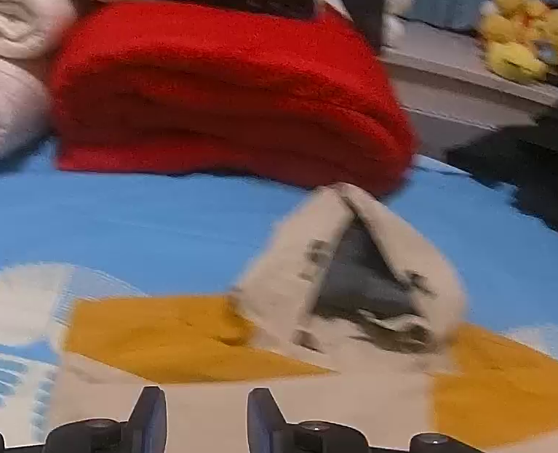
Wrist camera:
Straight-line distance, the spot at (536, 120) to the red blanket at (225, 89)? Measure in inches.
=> Around 32.7 inches.
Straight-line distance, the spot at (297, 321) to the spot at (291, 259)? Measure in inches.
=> Around 2.7 inches.
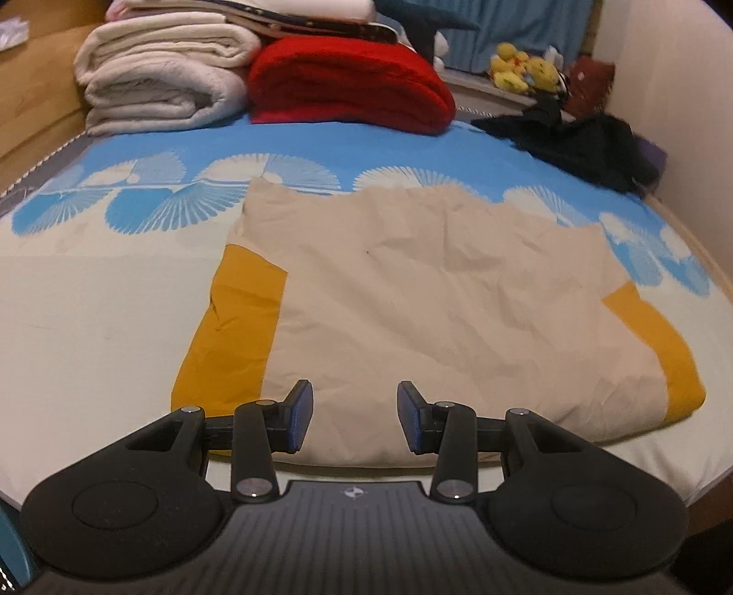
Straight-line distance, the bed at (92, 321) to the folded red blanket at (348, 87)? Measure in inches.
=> Around 30.9 inches.
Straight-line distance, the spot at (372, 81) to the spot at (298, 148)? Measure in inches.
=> Around 11.3 inches.
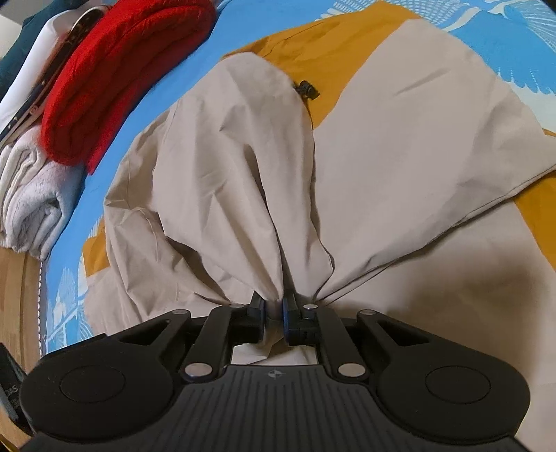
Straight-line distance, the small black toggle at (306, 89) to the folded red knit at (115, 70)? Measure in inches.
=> Around 20.1 inches.
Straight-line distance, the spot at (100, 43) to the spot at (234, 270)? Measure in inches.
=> Around 22.8 inches.
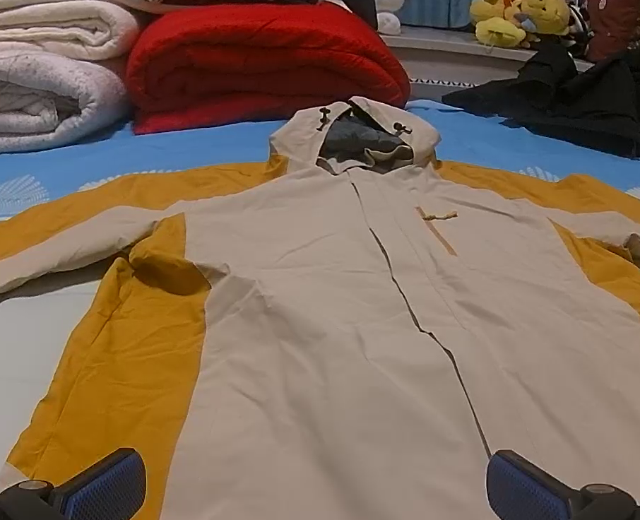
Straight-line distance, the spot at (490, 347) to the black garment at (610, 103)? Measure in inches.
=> Around 38.5 inches.
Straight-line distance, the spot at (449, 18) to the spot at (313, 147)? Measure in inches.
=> Around 66.2 inches.
